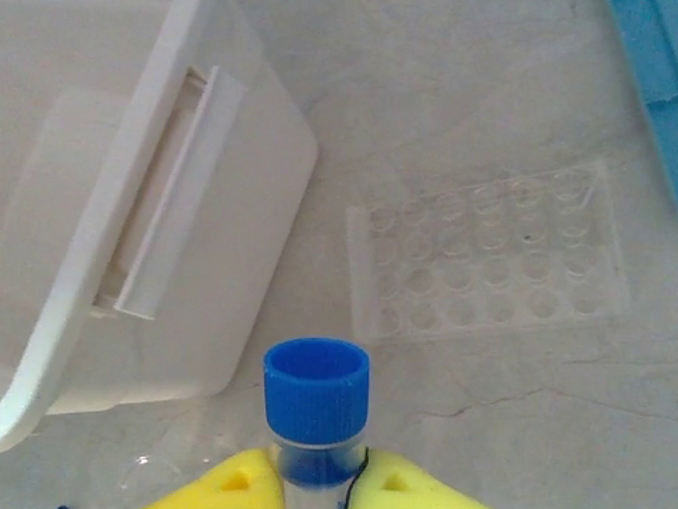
Between the capped tube at (315,424) and the box at (45,219), which is further from where the shot was taken?
Answer: box
Determine whether the spot at pixel (606,277) is positioned at a distance of less than 20 inches from the camera.
Answer: Yes.
What is the depth value of the well plate at (489,269)? Measure in inches.
Answer: 12.3
Quick one: depth of the spot at pixel (52,427)? Measure in inches.
Answer: 15.5
What's the z-distance of the spot at pixel (284,127) from the camera? Measure in inches.
Answer: 12.5
Now determine: the spot at pixel (110,232) or the spot at pixel (640,135), which is farther from the camera?
Answer: spot at pixel (640,135)
